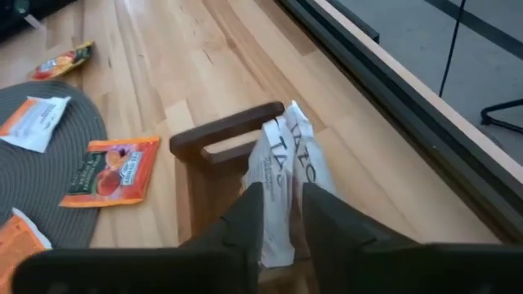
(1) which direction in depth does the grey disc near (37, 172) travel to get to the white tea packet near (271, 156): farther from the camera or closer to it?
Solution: Closer
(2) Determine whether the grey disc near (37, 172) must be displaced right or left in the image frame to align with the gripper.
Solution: Right
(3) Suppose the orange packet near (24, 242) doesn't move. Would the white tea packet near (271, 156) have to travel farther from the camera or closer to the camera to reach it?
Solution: Farther
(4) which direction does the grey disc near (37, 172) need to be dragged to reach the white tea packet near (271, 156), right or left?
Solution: Right
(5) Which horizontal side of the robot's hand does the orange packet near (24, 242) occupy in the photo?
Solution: Left
